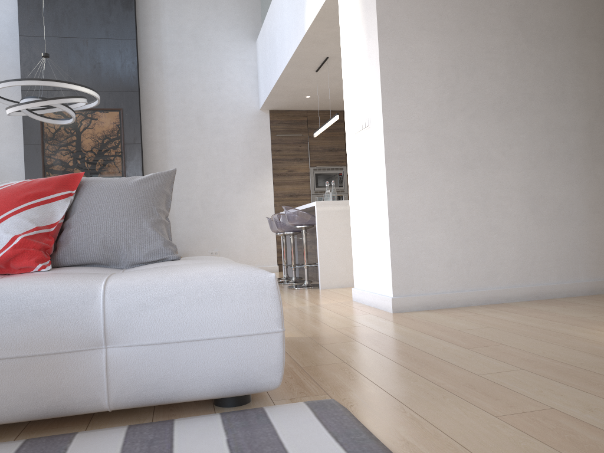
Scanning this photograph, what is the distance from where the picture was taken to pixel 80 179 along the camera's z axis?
2181 mm

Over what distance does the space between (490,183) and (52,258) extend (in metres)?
2.70

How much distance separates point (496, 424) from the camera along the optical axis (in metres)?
1.34

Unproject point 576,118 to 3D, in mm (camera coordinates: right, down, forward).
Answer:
(1927, -756, 3672)

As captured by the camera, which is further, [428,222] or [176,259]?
[428,222]

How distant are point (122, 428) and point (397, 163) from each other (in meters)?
2.41

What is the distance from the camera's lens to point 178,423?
1449mm

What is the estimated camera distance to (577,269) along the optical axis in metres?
3.63

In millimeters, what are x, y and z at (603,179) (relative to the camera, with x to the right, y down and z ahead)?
(2133, -336, 3706)

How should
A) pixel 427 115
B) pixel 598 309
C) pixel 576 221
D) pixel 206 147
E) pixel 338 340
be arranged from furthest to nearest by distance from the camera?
pixel 206 147 → pixel 576 221 → pixel 427 115 → pixel 598 309 → pixel 338 340

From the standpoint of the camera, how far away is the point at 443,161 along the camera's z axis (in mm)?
3424

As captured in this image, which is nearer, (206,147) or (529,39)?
(529,39)

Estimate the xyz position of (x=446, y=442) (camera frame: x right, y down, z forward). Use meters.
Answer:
(0.34, 0.52, 1.25)

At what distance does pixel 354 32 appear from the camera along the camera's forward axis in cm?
377

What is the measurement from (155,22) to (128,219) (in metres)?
6.53

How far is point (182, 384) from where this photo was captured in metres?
1.48

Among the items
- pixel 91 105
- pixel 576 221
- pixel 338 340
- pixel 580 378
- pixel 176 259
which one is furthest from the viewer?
pixel 91 105

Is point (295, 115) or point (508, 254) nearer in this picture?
point (508, 254)

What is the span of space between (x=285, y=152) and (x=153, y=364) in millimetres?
6823

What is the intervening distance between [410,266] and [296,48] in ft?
10.3

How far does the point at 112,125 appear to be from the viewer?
7216 millimetres

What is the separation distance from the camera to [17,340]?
54.3 inches

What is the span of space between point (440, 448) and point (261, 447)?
0.42 metres
